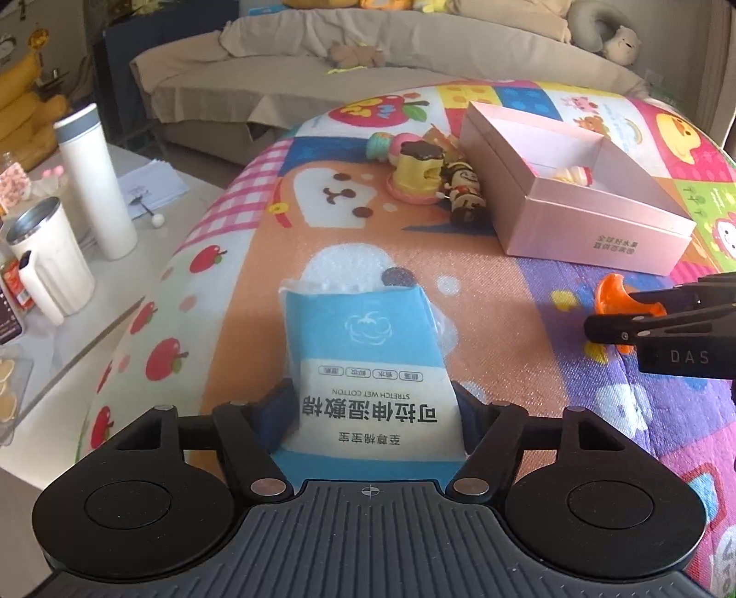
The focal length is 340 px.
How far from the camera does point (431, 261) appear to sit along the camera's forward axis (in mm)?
237

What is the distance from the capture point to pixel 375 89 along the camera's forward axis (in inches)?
35.58

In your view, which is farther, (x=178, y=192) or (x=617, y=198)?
(x=178, y=192)

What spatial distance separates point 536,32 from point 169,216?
131.5 cm

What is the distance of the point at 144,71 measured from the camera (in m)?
1.27

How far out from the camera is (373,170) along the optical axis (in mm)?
325

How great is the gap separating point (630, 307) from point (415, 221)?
0.17 m

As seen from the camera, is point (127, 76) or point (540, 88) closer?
point (540, 88)

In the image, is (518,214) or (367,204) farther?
(367,204)

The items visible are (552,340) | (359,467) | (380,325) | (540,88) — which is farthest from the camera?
(540,88)

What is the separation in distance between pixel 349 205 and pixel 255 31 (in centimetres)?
200.3

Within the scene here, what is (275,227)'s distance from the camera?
256 mm

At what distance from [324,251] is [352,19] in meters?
1.59

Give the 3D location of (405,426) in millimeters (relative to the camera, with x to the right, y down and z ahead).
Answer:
(12, 40, 107)

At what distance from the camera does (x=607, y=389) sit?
169 mm

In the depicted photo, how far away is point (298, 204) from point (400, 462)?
0.762 feet

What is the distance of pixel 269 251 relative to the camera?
0.24 meters

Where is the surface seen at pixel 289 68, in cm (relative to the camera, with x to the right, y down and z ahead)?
(-33.1, -98.1, 116.6)

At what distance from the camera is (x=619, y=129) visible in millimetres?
411

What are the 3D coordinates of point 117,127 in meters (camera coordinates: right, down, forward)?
(-1.570, -1.101, 1.514)

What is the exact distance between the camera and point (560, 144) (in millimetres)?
347

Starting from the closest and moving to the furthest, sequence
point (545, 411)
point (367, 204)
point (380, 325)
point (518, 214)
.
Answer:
point (380, 325), point (545, 411), point (518, 214), point (367, 204)

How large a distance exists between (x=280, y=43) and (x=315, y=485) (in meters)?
2.04
